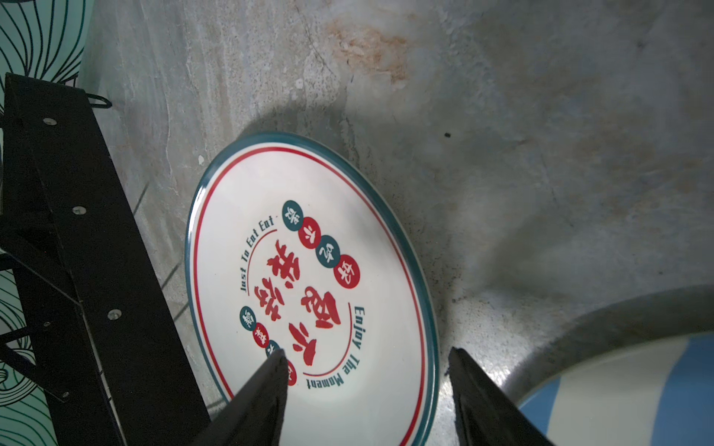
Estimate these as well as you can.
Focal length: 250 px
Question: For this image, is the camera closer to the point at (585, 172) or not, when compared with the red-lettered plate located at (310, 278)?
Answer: yes

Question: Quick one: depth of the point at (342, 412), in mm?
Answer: 154 mm

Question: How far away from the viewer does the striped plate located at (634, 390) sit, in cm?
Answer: 8.5 cm

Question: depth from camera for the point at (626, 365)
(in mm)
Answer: 84 mm

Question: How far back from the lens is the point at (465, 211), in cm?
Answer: 11.4 cm

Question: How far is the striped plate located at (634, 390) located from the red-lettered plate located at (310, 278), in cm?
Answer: 14.3 cm

